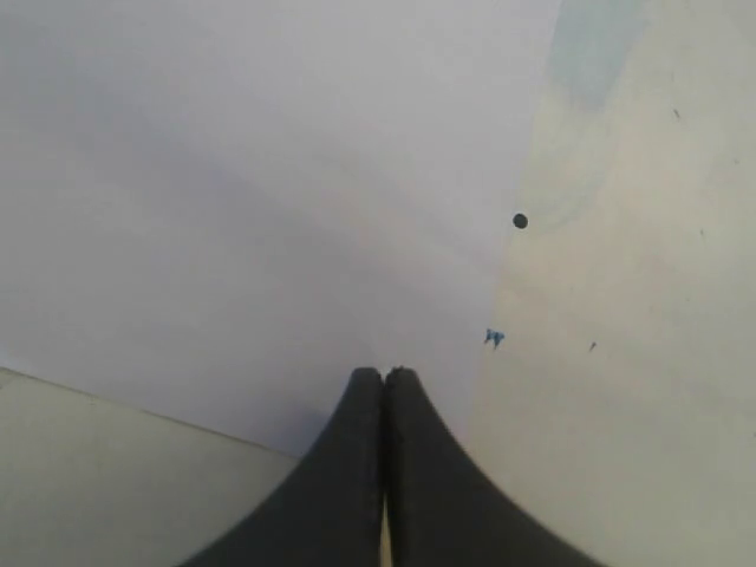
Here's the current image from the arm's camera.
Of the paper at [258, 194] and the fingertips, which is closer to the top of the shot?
The paper at [258, 194] is closer to the top edge than the fingertips.
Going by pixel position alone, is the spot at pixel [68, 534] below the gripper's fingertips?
Yes.
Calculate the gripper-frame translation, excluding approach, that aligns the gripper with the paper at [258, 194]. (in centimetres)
Move 2.8cm to the left and 3.9cm up to align with the paper at [258, 194].
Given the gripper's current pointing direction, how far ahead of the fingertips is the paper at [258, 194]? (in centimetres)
That'd be 2.6cm.
